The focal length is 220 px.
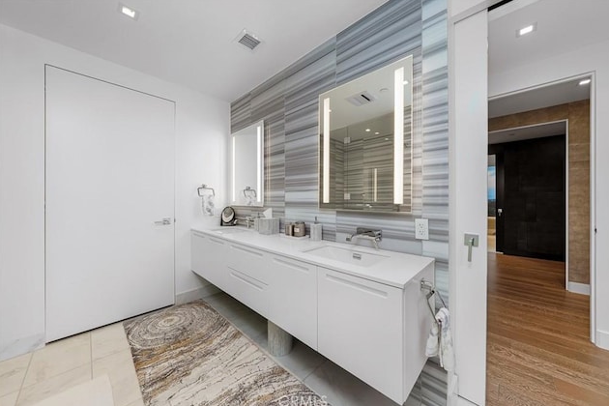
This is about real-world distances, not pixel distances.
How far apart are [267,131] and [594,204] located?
3245 mm

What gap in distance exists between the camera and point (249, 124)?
2.90 metres

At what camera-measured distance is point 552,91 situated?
2738mm

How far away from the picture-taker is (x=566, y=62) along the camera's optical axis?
2137mm

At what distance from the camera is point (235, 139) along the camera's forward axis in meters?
3.13

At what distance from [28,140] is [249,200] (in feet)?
6.39

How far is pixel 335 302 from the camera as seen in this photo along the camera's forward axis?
4.07ft

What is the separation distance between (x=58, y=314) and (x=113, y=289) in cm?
39

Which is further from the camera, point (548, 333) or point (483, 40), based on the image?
point (548, 333)

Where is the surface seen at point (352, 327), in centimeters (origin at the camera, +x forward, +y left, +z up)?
(118, -25, -66)

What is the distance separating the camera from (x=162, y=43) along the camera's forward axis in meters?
2.03

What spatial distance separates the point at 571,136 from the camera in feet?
10.1

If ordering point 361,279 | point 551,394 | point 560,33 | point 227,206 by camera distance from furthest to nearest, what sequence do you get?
point 227,206, point 560,33, point 551,394, point 361,279

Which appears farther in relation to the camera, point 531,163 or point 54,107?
point 531,163

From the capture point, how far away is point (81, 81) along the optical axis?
7.01 feet

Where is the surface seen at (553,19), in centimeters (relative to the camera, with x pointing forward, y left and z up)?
(183, -204, 150)

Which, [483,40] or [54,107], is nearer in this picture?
[483,40]

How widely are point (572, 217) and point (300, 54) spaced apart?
422 cm

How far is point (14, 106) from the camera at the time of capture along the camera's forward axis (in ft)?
6.02

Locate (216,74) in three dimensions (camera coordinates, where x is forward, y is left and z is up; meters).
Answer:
(2.54, 0.99, 1.44)

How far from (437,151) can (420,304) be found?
0.91 metres

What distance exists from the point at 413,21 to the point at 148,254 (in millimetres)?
3197

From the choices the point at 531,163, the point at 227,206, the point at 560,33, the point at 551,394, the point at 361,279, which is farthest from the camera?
the point at 531,163
